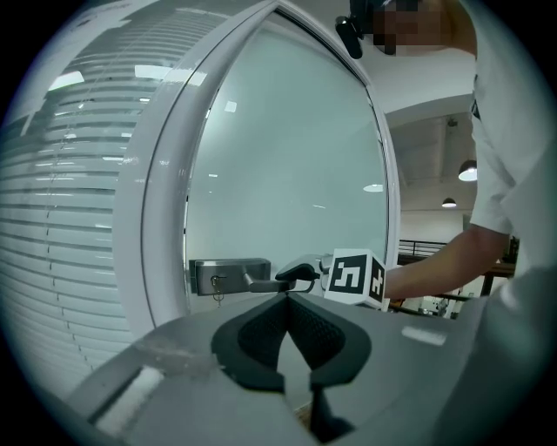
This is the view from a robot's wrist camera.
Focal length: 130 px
**Need the farther of the point at (378, 294) and the point at (231, 314) from the camera.**
The point at (378, 294)

**How much distance separates the camera from the point at (357, 292)?**
6 in

**Which object, the point at (389, 219) or the point at (364, 261), has more distance to the camera?**
The point at (389, 219)

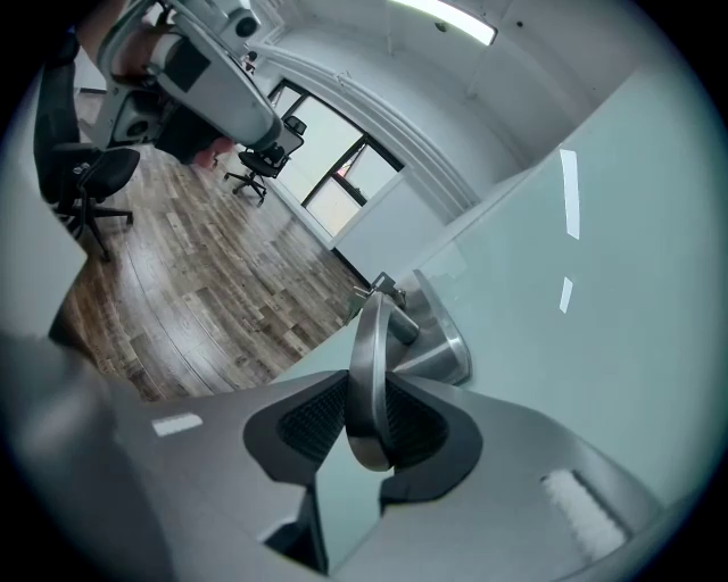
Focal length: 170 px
**Need the farther of the point at (349, 165) and the point at (209, 310) from the camera.**
The point at (349, 165)

**How much distance separates the camera from the point at (397, 158)?**
80 in

**Which object, the point at (447, 144) or the point at (280, 323), has more distance to the camera?**
The point at (447, 144)

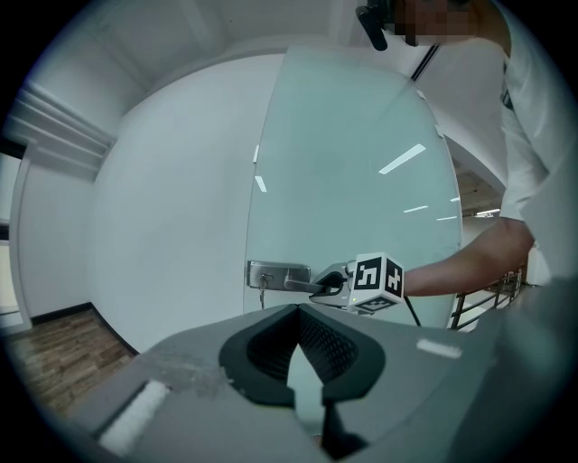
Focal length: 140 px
**Need the farther of the point at (391, 300) and the point at (330, 284) from the camera.**
The point at (330, 284)

**How much distance separates the camera from the point at (360, 283)?**
9 in

**Which object, the point at (329, 299) or the point at (372, 295), has more distance to the camera?**
The point at (329, 299)

